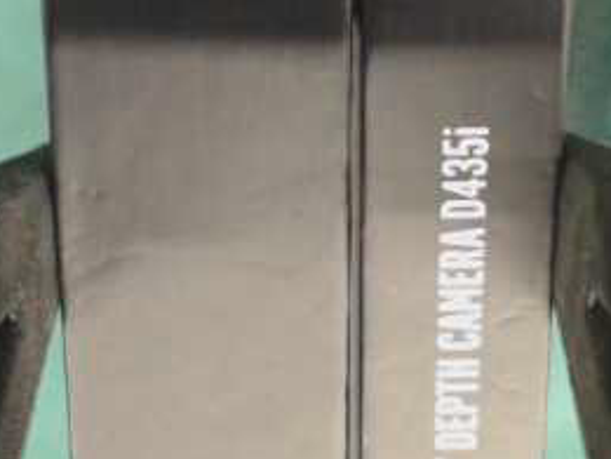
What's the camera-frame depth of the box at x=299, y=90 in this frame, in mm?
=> Roughly 126 mm
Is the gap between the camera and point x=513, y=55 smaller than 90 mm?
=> Nope
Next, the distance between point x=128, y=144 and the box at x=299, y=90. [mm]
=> Roughly 15 mm
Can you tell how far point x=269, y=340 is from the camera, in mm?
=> Roughly 135 mm
